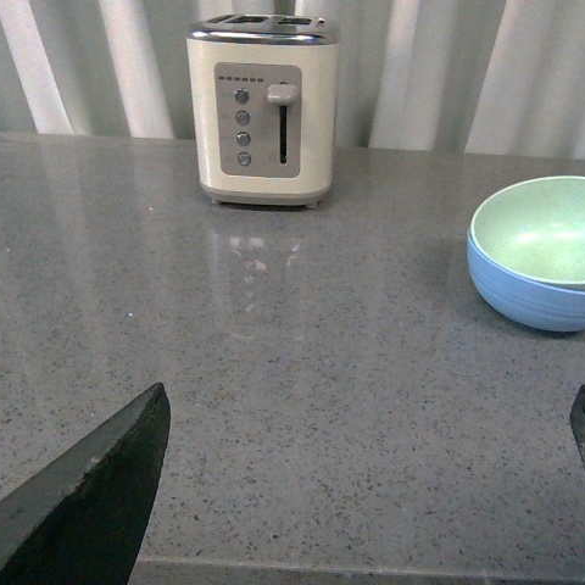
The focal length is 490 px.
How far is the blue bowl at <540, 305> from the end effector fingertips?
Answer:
Roughly 27.7 centimetres
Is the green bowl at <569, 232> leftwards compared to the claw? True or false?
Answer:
False
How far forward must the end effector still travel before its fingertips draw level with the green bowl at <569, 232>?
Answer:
Roughly 30.9 centimetres
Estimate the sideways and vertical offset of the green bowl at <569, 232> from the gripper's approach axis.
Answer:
20.6 centimetres to the right, 8.7 centimetres down
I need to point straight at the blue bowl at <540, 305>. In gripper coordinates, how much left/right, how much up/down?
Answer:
14.6 centimetres to the right, 10.3 centimetres down
